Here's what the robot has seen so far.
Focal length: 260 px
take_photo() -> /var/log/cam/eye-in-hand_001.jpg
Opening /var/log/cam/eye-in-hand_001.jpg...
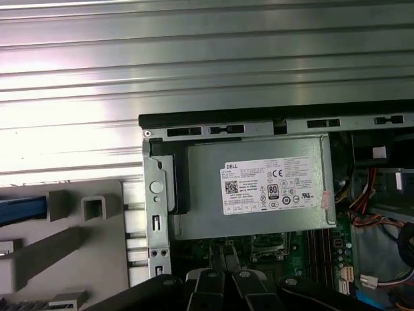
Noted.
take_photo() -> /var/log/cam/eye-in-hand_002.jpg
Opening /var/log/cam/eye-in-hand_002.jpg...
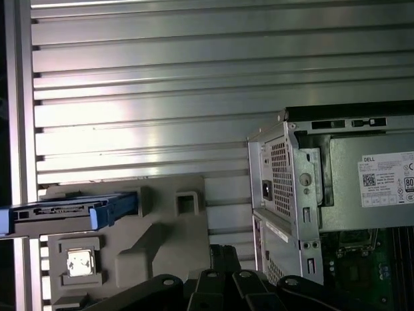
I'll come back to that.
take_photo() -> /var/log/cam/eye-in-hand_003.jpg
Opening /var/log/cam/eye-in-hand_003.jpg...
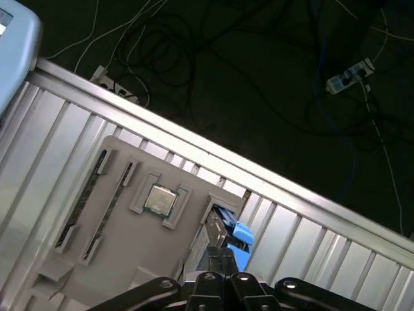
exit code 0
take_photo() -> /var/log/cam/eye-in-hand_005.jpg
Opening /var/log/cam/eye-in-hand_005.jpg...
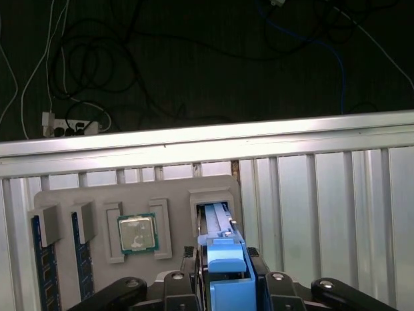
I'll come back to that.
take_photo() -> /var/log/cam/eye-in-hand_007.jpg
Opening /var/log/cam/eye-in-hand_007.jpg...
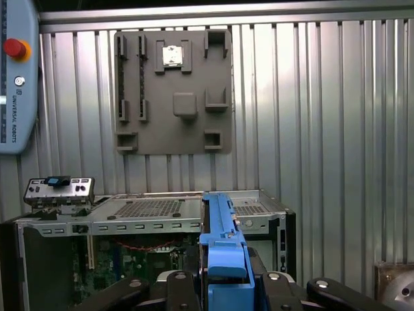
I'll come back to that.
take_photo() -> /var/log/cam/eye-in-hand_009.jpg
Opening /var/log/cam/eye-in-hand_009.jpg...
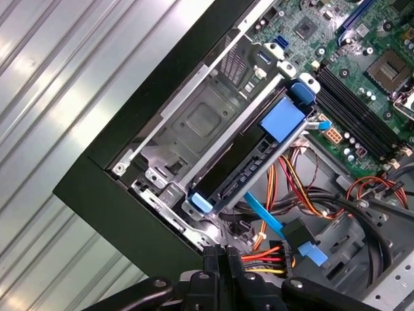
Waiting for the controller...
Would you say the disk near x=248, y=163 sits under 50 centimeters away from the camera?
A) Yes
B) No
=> A)
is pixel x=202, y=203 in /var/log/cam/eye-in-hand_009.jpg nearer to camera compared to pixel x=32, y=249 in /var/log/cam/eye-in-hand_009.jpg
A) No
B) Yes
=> B)
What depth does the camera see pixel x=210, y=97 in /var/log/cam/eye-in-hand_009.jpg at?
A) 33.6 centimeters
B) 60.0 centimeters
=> A)
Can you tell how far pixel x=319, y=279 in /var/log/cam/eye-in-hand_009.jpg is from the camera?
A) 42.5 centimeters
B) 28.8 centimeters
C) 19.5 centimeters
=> B)
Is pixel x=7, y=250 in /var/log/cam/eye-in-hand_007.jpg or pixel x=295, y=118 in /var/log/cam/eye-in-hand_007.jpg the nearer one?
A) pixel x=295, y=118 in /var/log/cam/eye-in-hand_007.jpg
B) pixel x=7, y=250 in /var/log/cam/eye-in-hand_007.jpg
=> B)
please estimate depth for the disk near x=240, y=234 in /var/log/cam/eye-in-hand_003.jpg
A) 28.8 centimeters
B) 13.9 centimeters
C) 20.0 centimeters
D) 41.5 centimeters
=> C)
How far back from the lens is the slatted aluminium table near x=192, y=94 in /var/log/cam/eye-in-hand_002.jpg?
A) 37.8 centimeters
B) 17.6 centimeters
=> A)
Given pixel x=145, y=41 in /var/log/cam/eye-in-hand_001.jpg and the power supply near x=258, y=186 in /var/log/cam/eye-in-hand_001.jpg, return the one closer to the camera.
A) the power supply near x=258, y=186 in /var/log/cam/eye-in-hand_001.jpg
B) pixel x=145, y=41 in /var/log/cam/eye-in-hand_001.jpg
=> A)
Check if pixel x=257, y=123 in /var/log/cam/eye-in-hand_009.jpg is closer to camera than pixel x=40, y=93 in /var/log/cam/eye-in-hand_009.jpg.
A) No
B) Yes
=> B)
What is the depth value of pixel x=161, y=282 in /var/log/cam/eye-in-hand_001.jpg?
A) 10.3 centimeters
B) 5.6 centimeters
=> A)
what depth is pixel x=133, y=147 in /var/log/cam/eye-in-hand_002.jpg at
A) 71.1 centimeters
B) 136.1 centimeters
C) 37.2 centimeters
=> C)
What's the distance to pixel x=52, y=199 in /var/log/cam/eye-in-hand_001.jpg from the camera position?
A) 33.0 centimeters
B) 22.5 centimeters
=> A)
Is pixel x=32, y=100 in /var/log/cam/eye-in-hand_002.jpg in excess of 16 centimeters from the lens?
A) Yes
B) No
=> A)
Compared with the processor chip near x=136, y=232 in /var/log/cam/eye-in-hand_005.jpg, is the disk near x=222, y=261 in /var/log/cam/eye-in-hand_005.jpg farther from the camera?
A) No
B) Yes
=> A)
